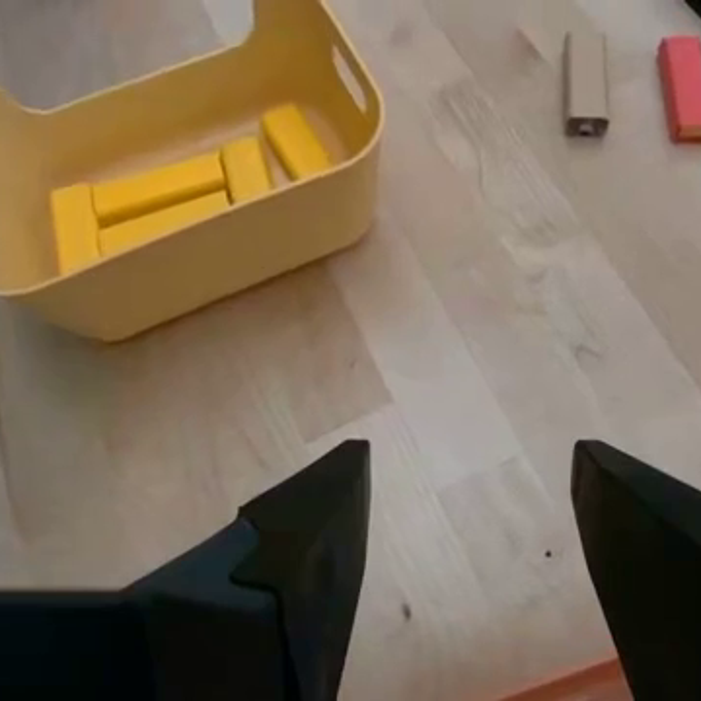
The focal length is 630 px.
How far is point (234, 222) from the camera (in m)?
0.28
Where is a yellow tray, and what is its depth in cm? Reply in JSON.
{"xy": [18, 152], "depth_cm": 33.8}
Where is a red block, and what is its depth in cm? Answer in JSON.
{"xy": [680, 51], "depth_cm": 38.5}
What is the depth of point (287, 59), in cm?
36.4
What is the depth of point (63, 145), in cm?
35.4
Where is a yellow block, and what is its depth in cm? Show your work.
Pixel: (135, 195)
Edge pixels: (96, 207), (222, 171)
Size in pixels = sqrt((222 - 96)^2 + (207 - 171)^2) = 131 px
Real size: about 7.3 cm
Distance from the camera = focal length * real size / size in pixels = 630 * 7.3 / 131 = 35.1 cm
